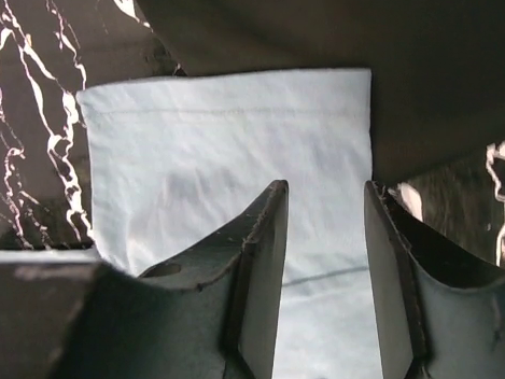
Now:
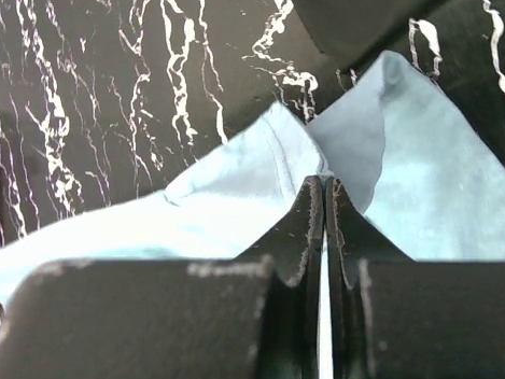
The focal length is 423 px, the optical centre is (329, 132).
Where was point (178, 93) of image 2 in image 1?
[68, 183]
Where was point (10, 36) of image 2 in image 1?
out of view
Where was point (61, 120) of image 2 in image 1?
out of view
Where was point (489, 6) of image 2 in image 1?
[500, 191]
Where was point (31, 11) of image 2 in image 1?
out of view
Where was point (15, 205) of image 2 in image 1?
out of view
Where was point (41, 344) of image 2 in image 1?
on the gripper
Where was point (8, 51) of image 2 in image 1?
out of view
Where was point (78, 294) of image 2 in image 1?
on the gripper
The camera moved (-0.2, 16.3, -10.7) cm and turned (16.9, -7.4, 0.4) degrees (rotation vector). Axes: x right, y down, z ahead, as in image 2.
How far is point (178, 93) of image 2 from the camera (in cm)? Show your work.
Same point in image 1: (68, 183)
Lens distortion: small
Without the rotation = (68, 183) rotated by (-16.9, 7.4, -0.4) degrees = (122, 312)
Shift in y = 312 - 93 = 219 px
Pixels from centre = 312 - 132 = 180 px
Depth = (focal length × move down - pixels from centre × move ahead) / shift = (423 × 16.3 - 180 × (-10.7)) / 219 = (6894.9 - (-1926)) / 219 = 8820.9 / 219 = 40.3 cm
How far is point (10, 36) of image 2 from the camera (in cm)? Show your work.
Same point in image 1: out of view, so can't triangulate
Depth by eye ≈ 52.8 cm
